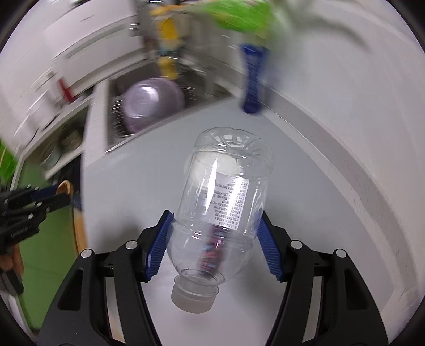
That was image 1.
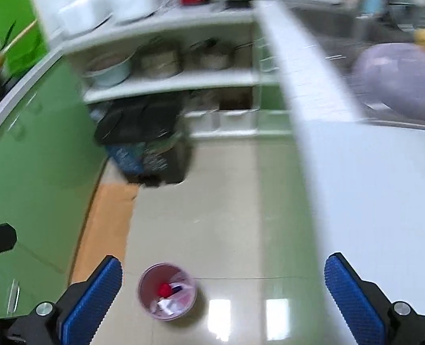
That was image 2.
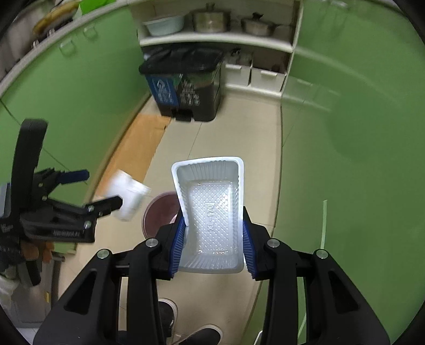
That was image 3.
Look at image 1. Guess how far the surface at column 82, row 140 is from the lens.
about 1050 mm

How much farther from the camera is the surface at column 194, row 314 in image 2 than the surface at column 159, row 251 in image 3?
793 mm

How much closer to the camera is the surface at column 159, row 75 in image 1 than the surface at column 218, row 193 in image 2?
367 mm

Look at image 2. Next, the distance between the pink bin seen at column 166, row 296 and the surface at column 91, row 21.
about 1322 mm

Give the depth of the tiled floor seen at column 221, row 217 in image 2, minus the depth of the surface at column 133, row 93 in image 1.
740 mm

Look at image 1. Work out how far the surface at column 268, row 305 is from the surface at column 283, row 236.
about 186 mm

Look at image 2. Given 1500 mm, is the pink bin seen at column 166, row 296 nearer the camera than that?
yes

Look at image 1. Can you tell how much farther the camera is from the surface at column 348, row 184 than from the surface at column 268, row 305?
about 86 mm

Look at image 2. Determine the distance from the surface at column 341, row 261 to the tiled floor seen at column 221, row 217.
about 1068 mm

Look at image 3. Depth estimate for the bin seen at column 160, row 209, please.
about 565 mm

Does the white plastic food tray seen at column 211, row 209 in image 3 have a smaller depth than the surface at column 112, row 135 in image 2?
yes

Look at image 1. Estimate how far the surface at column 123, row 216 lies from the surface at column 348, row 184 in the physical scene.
about 461 mm

